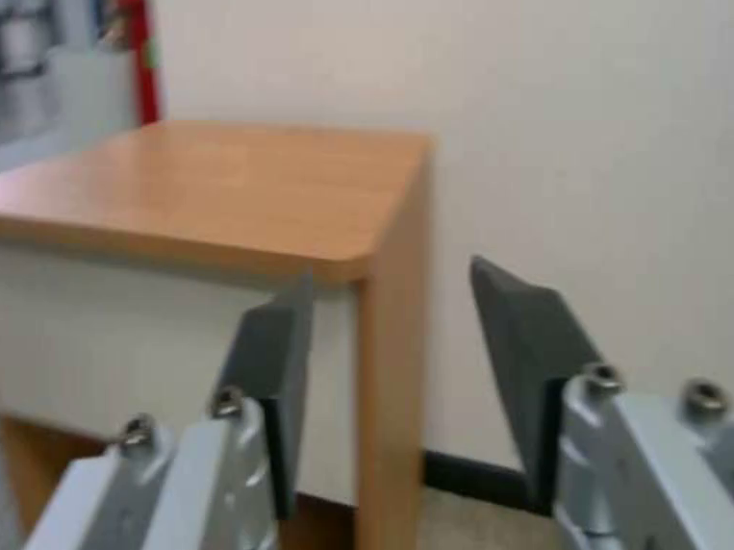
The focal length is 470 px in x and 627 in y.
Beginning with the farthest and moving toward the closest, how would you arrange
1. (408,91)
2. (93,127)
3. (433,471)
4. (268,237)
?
(93,127) > (433,471) > (408,91) > (268,237)

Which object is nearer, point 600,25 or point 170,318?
point 170,318

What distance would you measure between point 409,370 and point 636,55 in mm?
396

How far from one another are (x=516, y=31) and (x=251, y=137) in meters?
0.35

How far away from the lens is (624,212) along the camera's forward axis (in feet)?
2.03

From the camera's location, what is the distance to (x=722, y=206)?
592mm

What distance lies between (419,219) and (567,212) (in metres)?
0.22

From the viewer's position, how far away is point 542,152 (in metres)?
0.62

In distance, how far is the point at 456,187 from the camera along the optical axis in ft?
2.15

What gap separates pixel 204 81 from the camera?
68.5 cm

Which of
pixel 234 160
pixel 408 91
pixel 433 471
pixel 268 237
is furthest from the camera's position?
pixel 433 471

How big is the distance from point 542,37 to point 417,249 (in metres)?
0.26

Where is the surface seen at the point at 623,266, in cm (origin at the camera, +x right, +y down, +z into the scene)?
(35.1, -0.9, 64.1)

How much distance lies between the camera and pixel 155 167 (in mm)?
488

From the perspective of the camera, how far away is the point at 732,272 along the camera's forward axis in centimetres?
61.4

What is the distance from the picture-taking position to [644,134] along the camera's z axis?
58.6 cm

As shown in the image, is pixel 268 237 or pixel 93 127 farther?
pixel 93 127

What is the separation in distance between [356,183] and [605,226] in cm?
37.7

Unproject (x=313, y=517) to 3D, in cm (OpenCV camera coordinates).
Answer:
(-7.5, 24.9, 64.6)

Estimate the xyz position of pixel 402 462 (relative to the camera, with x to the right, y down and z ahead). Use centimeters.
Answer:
(3.9, 15.7, 52.9)

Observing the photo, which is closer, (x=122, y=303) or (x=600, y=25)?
(x=122, y=303)

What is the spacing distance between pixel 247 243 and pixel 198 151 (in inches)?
9.75

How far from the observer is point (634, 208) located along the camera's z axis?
615 mm
